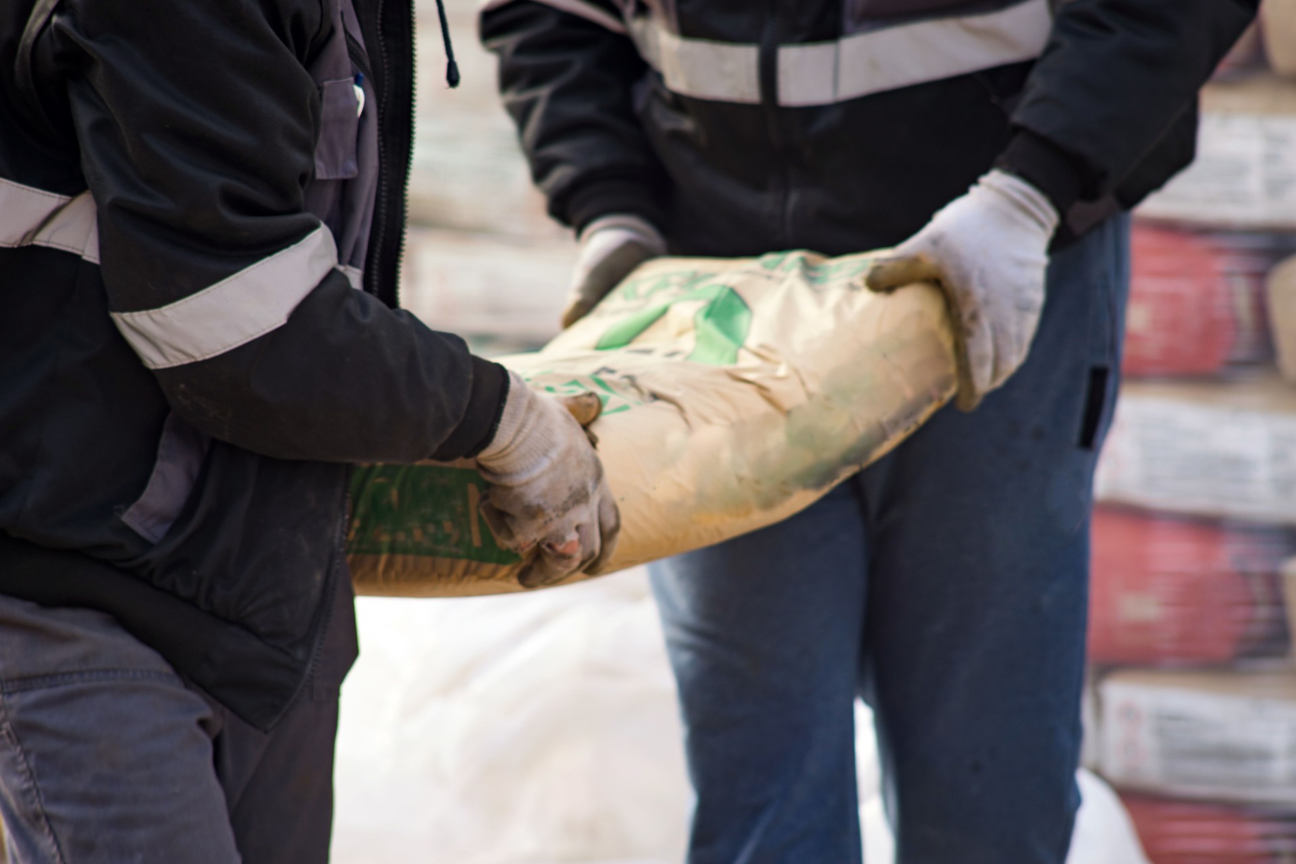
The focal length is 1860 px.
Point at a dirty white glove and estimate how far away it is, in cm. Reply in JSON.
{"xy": [981, 273], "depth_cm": 157.2}
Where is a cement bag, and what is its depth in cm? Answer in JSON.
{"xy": [690, 412], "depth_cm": 150.3}
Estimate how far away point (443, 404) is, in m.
1.276
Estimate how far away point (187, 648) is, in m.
1.262
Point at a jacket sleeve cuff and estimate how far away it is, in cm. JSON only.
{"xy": [477, 412], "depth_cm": 130.4}
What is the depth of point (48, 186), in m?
1.213
